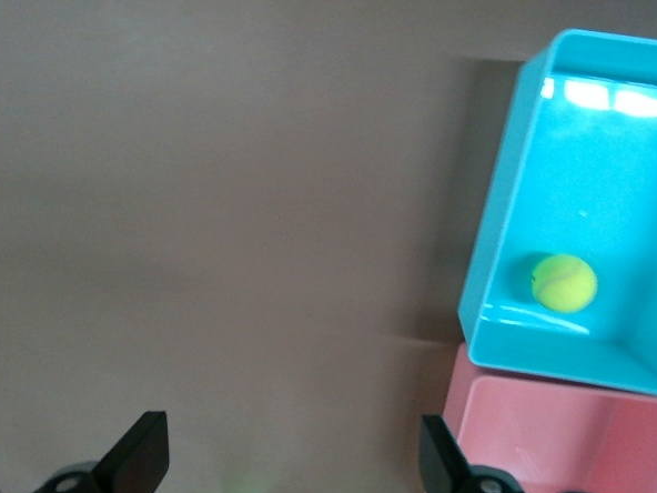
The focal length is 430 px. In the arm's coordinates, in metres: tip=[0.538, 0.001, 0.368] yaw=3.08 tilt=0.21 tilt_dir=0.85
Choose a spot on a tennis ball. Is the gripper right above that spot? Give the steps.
Tennis ball: at (565, 282)
Going straight down, the gripper lands at: (352, 233)
Error right in the image ≈ 0.235 m
Error up in the image ≈ -0.043 m
Image right, in the arm's axes = (cos(yaw), sin(yaw)) = (cos(3.08), sin(3.08)) = (-0.998, 0.062)
Image up, in the arm's axes = (-sin(yaw), cos(yaw)) = (-0.062, -0.998)
Move = error right · image right + error up · image up = 0.235 · (-0.998, 0.062) + (-0.043) · (-0.062, -0.998) = (-0.232, 0.057) m
New position = tip + move = (0.538, 0.001) + (-0.232, 0.057) = (0.306, 0.058) m
Length of the move = √((-0.232)² + 0.057²) = 0.239 m
Lined up (within 0.02 m)? 0.239 ≥ 0.02, so no
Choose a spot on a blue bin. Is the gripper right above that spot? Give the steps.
Blue bin: at (499, 221)
Going straight down, the gripper lands at: (352, 233)
Error right in the image ≈ 0.152 m
Error up in the image ≈ 0.028 m
Image right, in the arm's axes = (cos(yaw), sin(yaw)) = (cos(3.08), sin(3.08)) = (-0.998, 0.062)
Image up, in the arm's axes = (-sin(yaw), cos(yaw)) = (-0.062, -0.998)
Move = error right · image right + error up · image up = 0.152 · (-0.998, 0.062) + 0.028 · (-0.062, -0.998) = (-0.153, -0.019) m
New position = tip + move = (0.538, 0.001) + (-0.153, -0.019) = (0.385, -0.018) m
Length of the move = √((-0.153)² + (-0.019)²) = 0.154 m
Lined up (within 0.02 m)? 0.154 ≥ 0.02, so no
